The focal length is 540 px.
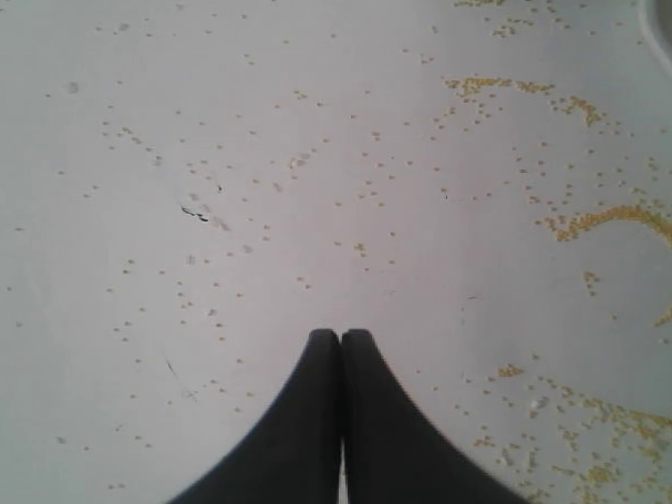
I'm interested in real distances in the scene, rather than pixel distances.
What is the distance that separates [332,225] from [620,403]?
0.139 metres

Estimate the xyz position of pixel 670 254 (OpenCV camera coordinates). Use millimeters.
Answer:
(138, 1, 229)

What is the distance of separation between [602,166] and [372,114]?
10.1 centimetres

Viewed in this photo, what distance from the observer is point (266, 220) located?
247mm

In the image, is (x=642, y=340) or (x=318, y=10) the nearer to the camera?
(x=642, y=340)

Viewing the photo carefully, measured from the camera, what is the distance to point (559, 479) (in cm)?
23.0

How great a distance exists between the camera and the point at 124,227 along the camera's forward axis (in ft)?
0.832

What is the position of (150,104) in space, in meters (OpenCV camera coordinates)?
(-0.088, -0.070, 0.256)

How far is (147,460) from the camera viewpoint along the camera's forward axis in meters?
0.248

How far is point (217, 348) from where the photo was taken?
0.809 ft

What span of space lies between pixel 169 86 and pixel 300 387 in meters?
0.205

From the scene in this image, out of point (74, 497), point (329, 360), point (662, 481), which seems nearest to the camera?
point (329, 360)

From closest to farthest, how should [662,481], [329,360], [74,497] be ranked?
[329,360]
[662,481]
[74,497]

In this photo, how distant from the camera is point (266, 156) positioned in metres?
0.249

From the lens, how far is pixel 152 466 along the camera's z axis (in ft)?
0.813

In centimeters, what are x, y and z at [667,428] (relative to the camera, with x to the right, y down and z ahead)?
(13.3, 7.1, 22.7)

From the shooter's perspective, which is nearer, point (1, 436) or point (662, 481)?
point (662, 481)

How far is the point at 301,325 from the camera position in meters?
0.243

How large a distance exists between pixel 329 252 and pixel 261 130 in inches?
2.55

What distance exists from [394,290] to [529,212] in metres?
0.067

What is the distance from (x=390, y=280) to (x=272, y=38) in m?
0.125

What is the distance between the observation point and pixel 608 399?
22.9 cm
